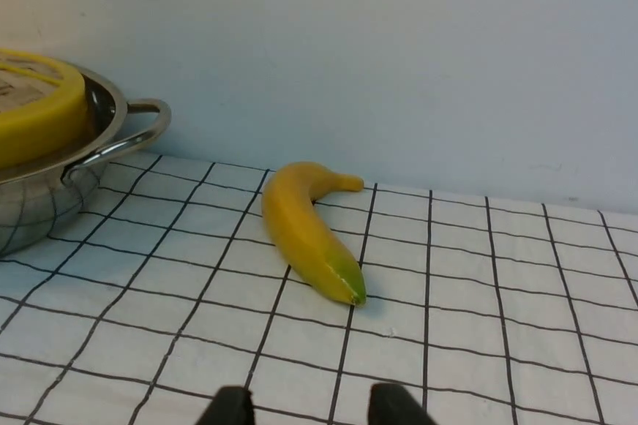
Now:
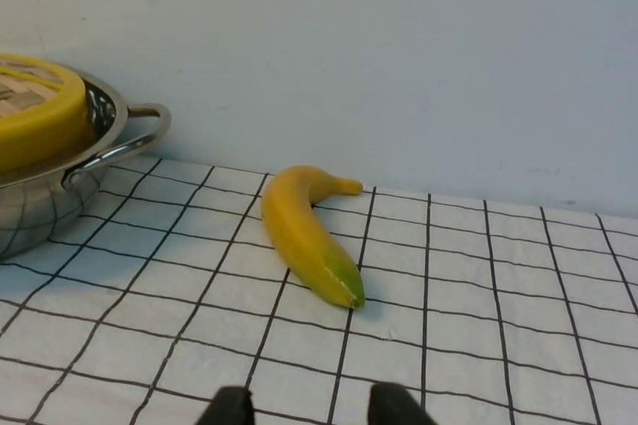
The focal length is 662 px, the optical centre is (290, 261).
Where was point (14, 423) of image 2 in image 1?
[14, 420]
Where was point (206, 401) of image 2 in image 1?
[207, 398]
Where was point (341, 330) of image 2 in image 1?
[342, 327]
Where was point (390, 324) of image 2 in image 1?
[391, 321]
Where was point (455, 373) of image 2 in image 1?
[457, 370]
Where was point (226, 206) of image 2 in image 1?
[226, 203]
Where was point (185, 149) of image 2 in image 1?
[185, 145]
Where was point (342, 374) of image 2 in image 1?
[344, 371]
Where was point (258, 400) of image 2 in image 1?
[259, 398]
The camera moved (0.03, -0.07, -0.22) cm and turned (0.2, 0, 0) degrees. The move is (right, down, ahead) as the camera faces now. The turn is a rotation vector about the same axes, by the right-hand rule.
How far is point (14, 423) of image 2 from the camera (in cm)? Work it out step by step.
In image 1: (14, 420)
Lens distortion: small
Without the rotation = (14, 420) rotated by (-0.2, 0, 0) degrees = (14, 422)
Shift in y = 422 - 423 = -1 px, too small to triangulate
Depth ≈ 33.8 cm
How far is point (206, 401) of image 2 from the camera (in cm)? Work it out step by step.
In image 1: (207, 398)
Lens distortion: small
Without the rotation = (207, 398) rotated by (-0.2, 0, 0) degrees = (207, 400)
Shift in x = 207 - 206 = 1 px, too small to triangulate
Depth ≈ 35.8 cm
